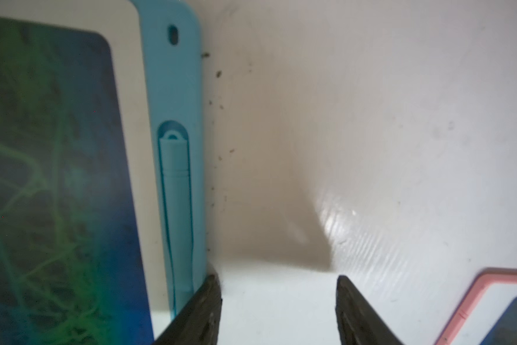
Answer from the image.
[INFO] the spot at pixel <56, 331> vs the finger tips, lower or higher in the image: Lower
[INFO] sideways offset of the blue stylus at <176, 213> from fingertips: Left 4.1 cm
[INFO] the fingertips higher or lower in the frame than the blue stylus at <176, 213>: Lower
